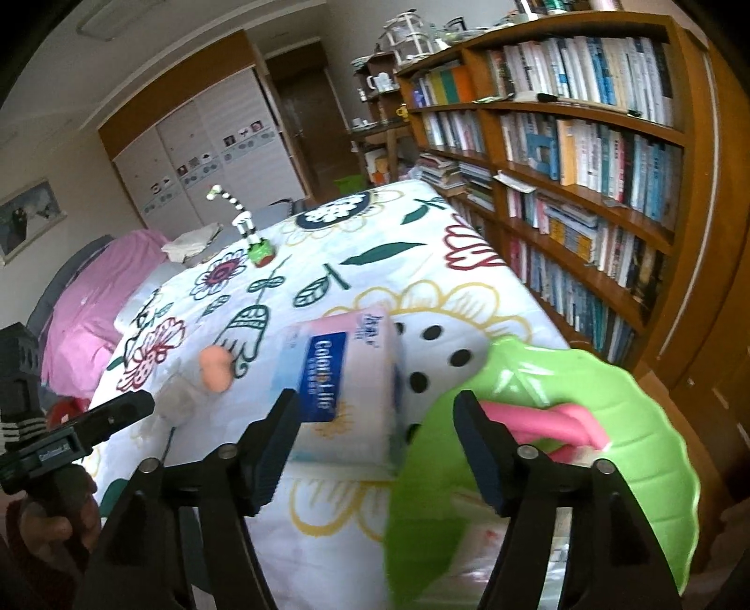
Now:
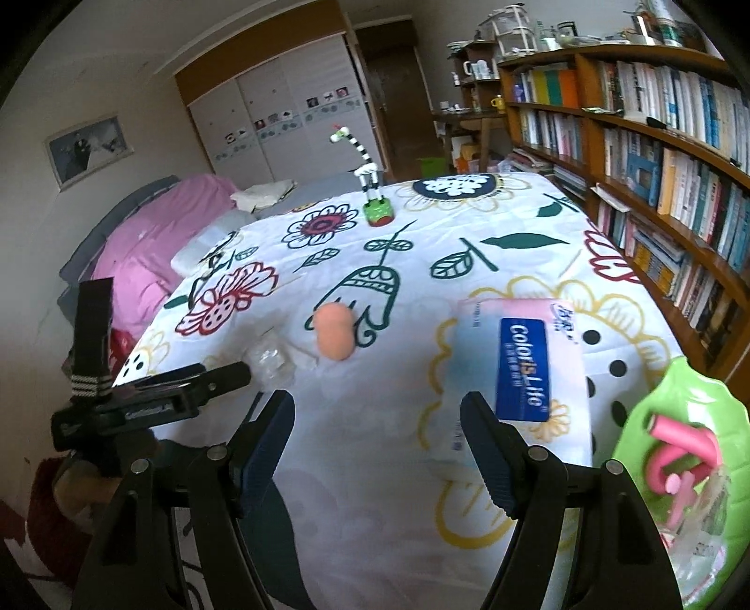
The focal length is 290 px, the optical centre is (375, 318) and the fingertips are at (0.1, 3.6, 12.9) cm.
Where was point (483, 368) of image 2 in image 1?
[290, 382]
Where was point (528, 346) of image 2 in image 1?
[328, 358]
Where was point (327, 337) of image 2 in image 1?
[208, 375]
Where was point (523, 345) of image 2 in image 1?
[323, 357]
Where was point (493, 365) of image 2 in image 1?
[296, 379]
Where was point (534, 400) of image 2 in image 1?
[324, 403]
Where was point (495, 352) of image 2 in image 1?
[300, 367]
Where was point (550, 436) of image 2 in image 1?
[334, 433]
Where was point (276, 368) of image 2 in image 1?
[175, 406]
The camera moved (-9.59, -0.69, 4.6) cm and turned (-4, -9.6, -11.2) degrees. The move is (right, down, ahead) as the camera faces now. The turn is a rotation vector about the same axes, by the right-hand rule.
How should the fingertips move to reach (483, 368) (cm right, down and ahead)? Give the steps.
Same point in image 1: (290, 382)
Lens distortion: too large to triangulate
Depth ≈ 15.8 cm
Right of the camera ≈ 6.3 cm
Down from the camera ≈ 2.9 cm
From the fingertips = (right, down, depth) - fingertips = (6.3, 2.9, 15.8) - (0.1, 3.6, 12.9) = (6.2, -0.7, 2.9) cm
Is that point where the fingertips would close? no
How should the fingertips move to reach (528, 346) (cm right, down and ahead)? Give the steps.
Same point in image 1: (328, 358)
Lens distortion: too large to triangulate
Depth ≈ 15.7 cm
Right of the camera ≈ 9.3 cm
Down from the camera ≈ 1.7 cm
From the fingertips = (right, down, depth) - fingertips = (9.3, 1.7, 15.7) - (0.1, 3.6, 12.9) = (9.2, -1.9, 2.8) cm
Is that point where the fingertips would close? no
